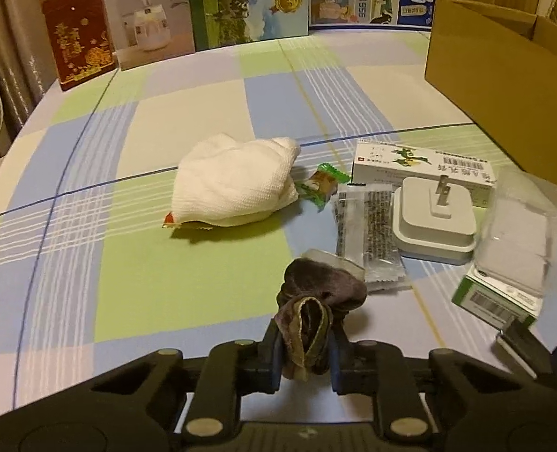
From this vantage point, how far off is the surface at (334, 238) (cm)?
Its depth is about 25.5 cm.

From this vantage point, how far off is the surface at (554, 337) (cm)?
Its depth is about 17.8 cm.

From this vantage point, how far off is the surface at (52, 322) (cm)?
Its depth is about 21.6 cm.

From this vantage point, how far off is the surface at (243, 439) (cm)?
Its depth is about 5.6 cm.

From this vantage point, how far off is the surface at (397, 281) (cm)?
Its depth is about 21.8 cm.

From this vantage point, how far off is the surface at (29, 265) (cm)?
Its depth is about 25.5 cm.

